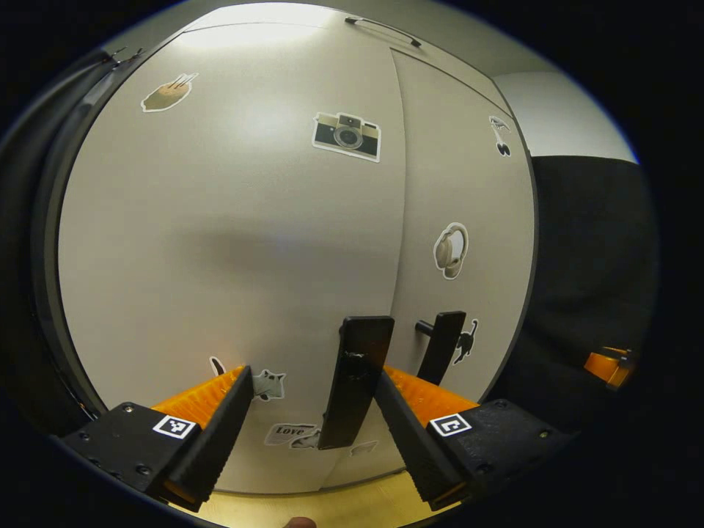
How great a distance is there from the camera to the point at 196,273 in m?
0.120

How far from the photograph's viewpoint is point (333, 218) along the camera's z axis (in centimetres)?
15.0

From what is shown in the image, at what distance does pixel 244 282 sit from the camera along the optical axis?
13.1 cm

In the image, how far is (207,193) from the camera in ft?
0.389

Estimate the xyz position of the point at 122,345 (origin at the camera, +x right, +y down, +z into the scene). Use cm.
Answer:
(-16.4, 6.9, 9.8)

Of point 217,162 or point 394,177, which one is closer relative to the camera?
point 217,162

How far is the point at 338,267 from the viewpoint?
153 millimetres

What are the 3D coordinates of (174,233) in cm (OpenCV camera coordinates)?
(-10.8, -2.2, 11.3)

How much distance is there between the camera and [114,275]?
9.6 cm

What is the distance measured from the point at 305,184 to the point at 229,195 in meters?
0.050

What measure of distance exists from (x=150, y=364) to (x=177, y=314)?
5.8cm

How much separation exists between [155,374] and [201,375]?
41 millimetres

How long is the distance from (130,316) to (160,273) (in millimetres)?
47

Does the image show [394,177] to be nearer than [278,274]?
No

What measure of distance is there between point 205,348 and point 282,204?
120 millimetres

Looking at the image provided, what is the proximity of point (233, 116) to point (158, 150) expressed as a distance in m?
0.061

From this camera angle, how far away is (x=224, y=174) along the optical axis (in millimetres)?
122

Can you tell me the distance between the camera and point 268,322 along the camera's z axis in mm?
138

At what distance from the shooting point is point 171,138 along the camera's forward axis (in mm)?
104

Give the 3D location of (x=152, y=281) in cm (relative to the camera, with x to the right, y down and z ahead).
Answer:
(-12.5, 1.3, 10.8)
